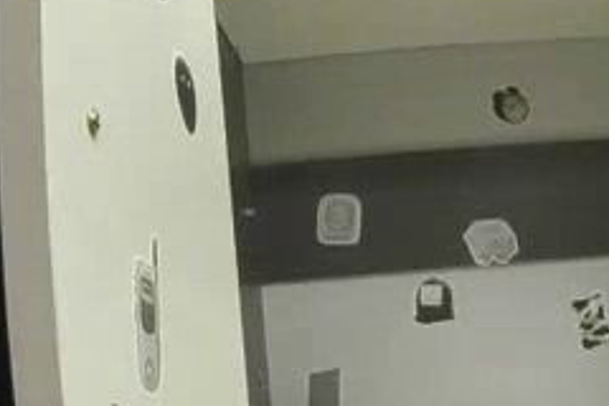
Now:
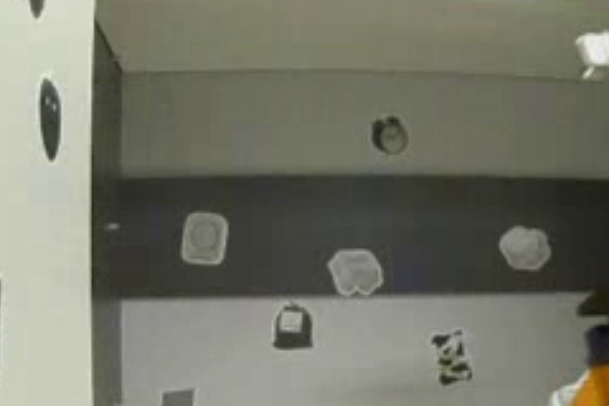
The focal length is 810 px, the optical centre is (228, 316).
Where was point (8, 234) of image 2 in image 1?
[160, 199]
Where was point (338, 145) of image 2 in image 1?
[461, 118]
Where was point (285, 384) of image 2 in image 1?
[429, 357]
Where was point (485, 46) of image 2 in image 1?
[593, 9]
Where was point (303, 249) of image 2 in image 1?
[437, 223]
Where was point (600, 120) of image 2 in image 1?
out of view
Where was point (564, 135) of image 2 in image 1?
out of view
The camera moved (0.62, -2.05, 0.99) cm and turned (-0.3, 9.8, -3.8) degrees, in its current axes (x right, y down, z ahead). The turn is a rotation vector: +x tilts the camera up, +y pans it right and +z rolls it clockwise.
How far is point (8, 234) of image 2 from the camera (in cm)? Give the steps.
Match in image 1: (160, 199)
Lens distortion: too large to triangulate
Estimated depth ≈ 28.2 cm
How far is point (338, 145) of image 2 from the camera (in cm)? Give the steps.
Match in image 1: (461, 118)
Lens distortion: too large to triangulate
Estimated depth ≈ 69.0 cm
